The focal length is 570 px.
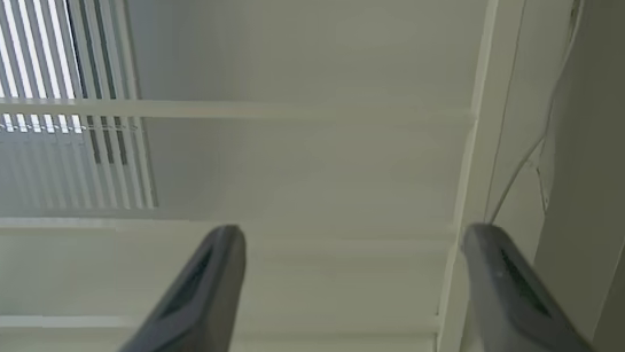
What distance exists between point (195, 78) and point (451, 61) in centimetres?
44.4

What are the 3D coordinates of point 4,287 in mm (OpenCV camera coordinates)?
(-564, 204, 1032)

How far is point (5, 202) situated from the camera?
1092 mm

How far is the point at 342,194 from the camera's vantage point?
105.2 cm

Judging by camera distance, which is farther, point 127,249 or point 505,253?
point 127,249

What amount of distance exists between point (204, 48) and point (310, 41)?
0.588 feet

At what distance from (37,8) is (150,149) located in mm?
294

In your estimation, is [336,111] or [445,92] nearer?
[336,111]

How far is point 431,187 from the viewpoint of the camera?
1.043 metres

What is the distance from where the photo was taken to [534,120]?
0.980 meters

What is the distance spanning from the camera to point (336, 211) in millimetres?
1064

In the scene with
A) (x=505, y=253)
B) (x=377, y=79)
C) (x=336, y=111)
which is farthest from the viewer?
(x=377, y=79)

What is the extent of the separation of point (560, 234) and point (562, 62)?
0.276 m

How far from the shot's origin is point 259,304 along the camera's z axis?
0.990m

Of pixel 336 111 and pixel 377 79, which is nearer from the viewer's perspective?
pixel 336 111

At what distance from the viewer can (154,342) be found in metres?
0.080

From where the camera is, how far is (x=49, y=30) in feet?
2.848

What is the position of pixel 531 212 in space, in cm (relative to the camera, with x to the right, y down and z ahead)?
(40.2, 6.7, 101.3)

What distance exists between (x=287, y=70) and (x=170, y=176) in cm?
29.2

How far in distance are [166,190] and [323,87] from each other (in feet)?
1.145

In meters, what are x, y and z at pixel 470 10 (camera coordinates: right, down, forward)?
(0.262, -0.273, 0.928)

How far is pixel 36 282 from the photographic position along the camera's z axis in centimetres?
103.5

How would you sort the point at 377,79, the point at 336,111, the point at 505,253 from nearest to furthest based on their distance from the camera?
1. the point at 505,253
2. the point at 336,111
3. the point at 377,79
